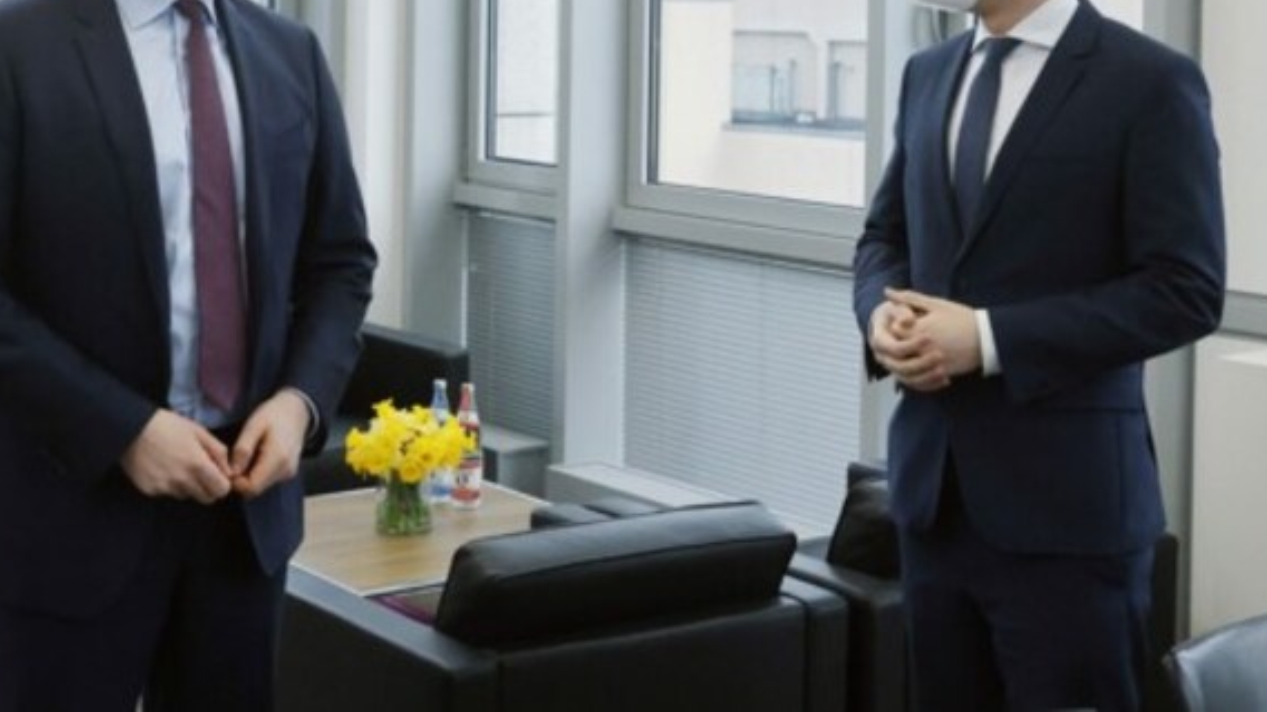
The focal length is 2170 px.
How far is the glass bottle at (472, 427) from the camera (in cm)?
515.2
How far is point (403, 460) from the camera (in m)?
4.715
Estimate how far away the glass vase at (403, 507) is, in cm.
481.2
